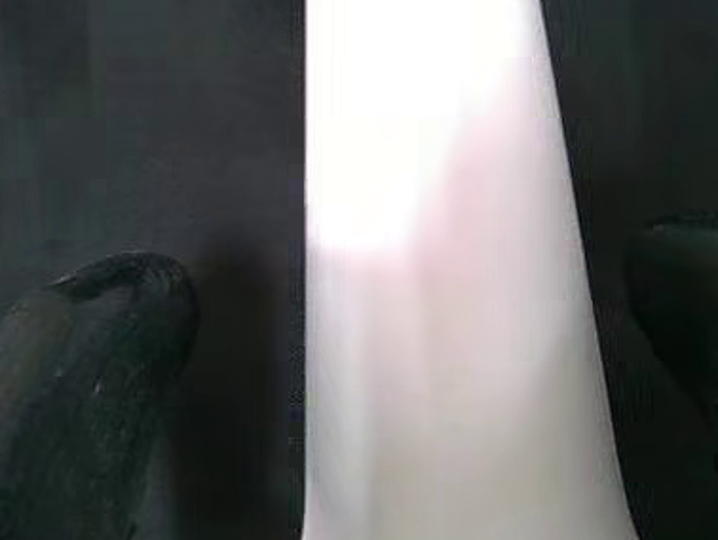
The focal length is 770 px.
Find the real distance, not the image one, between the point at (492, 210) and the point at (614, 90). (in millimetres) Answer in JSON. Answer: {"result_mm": 46}
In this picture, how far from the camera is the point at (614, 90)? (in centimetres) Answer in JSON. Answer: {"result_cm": 12.7}
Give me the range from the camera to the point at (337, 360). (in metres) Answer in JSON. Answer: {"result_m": 0.094}
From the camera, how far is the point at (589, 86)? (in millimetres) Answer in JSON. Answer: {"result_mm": 127}
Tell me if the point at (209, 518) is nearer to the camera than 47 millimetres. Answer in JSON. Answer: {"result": false}
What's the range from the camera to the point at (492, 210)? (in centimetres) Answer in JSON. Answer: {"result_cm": 9.7}
